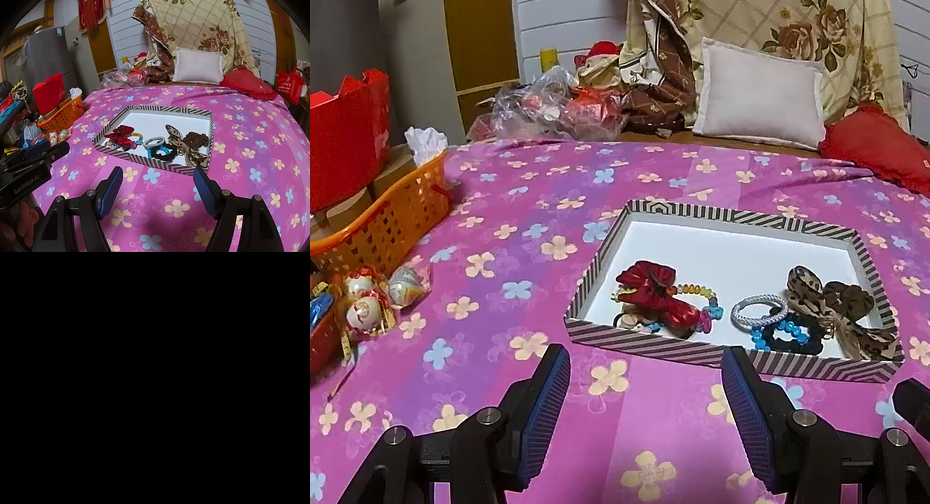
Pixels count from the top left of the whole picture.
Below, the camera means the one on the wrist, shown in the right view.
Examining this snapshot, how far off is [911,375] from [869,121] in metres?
0.83

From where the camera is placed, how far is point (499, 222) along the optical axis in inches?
20.81

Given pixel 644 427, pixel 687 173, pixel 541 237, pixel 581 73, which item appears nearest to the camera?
pixel 644 427

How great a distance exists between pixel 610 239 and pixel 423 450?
0.35 m

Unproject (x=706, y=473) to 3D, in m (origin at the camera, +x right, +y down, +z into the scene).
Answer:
(0.063, 0.167, 0.206)

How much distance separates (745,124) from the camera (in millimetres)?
868

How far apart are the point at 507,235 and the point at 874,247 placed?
0.57 m

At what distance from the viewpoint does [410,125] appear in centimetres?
139.1

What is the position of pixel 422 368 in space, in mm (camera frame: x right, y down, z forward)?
(-217, 121, 301)

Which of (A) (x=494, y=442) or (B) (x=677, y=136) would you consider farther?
(B) (x=677, y=136)

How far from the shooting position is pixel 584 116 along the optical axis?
0.91 m

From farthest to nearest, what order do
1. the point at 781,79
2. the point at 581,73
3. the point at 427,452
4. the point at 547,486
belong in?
the point at 581,73 > the point at 781,79 > the point at 547,486 > the point at 427,452

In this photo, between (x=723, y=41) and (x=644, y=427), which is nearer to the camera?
(x=644, y=427)

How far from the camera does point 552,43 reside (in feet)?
3.57

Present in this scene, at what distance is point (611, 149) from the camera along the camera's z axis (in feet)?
2.49

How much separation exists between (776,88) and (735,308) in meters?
0.85

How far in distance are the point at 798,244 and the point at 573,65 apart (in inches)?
42.65

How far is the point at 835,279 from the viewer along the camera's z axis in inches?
14.02

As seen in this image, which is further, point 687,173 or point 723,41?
point 723,41

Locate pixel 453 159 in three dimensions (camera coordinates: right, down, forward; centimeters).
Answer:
(-41.3, -23.2, 73.2)

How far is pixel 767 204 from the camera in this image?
51.2 cm

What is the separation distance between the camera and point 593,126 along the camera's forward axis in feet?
2.90

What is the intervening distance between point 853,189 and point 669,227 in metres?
0.43
